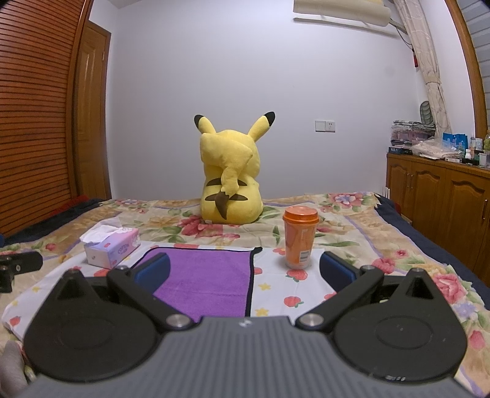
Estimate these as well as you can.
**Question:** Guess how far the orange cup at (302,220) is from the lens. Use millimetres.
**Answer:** That's 460 millimetres.

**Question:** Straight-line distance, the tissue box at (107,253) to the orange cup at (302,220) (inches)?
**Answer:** It comes to 17.8 inches.

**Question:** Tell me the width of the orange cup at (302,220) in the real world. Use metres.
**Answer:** The orange cup at (302,220): about 0.064 metres.

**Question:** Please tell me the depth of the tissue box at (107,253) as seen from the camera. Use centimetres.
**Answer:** 45.7 centimetres from the camera.

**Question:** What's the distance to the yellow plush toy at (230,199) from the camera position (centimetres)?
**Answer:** The yellow plush toy at (230,199) sits about 79.9 centimetres away.

